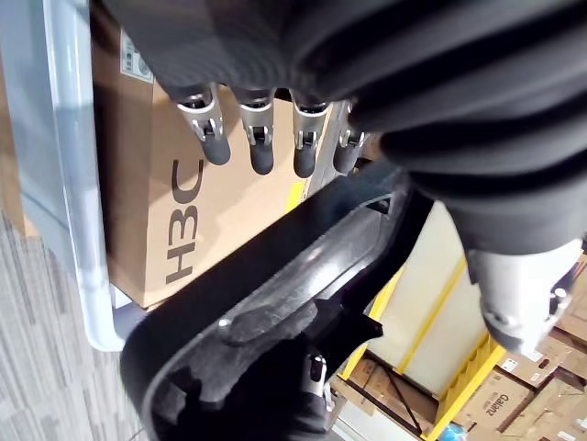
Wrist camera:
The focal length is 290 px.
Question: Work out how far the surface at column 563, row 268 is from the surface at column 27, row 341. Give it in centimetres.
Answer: Around 111.5cm.

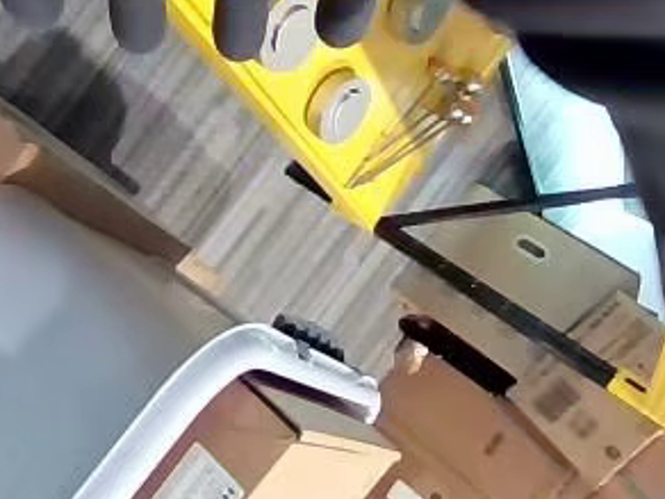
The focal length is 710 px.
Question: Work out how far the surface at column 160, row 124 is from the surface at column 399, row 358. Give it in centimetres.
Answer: Around 136.8cm.

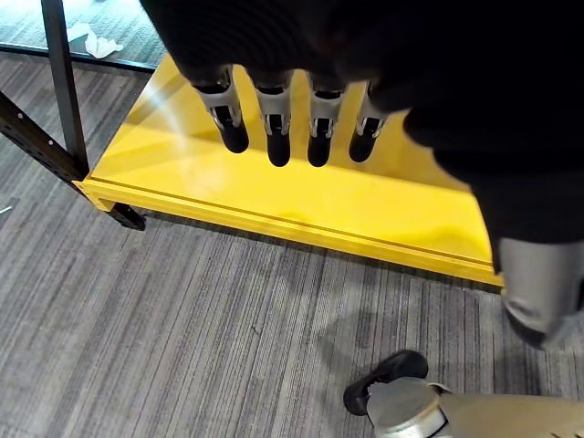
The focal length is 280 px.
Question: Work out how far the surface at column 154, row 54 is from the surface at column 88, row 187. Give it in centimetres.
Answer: Around 64.7cm.

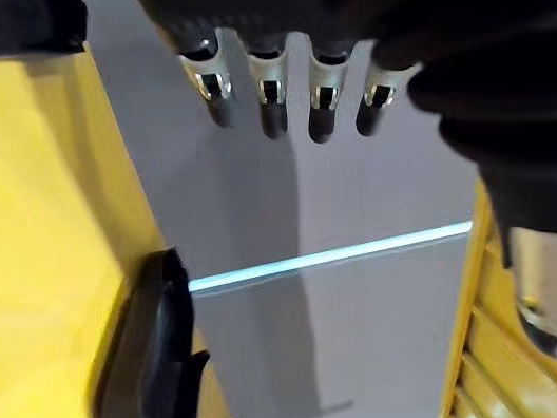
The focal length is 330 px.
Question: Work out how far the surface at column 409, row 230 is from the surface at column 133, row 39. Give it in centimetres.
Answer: Around 89.4cm.

